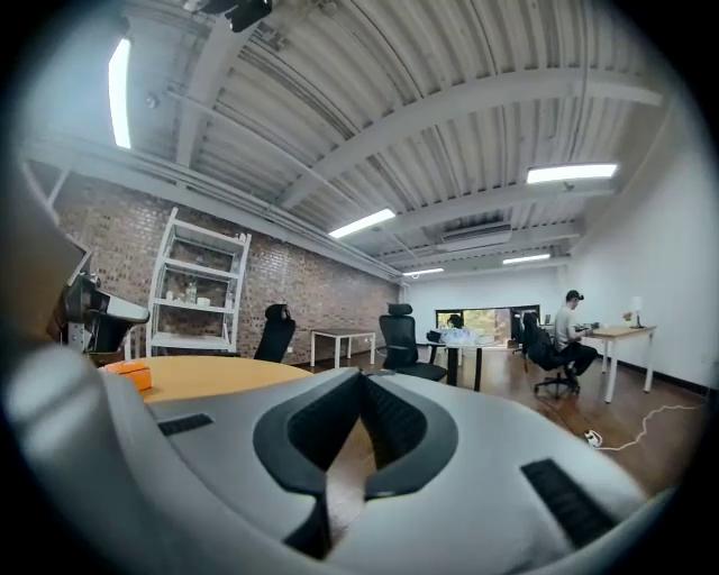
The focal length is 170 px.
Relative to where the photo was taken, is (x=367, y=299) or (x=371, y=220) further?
(x=367, y=299)

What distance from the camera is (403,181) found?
6.858 feet

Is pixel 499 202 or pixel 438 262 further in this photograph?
pixel 438 262

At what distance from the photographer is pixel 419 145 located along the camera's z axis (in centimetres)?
151.9

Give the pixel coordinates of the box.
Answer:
(129, 373)

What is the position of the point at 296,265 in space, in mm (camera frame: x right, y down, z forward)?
(-1222, -355, 2919)

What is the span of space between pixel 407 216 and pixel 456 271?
2489 millimetres

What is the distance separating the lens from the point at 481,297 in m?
4.051

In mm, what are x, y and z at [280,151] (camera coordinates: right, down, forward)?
(-785, -1265, 1251)

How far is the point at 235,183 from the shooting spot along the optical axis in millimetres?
1980

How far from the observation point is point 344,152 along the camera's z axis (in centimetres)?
152.3

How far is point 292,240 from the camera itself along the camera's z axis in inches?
112.37

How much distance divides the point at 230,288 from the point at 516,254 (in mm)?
6002

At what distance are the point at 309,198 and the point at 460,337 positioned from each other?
2.888 meters

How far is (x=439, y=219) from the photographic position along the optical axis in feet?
8.113

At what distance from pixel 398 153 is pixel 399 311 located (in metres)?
1.845

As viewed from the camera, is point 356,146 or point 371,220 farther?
point 371,220

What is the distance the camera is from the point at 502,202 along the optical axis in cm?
185.6
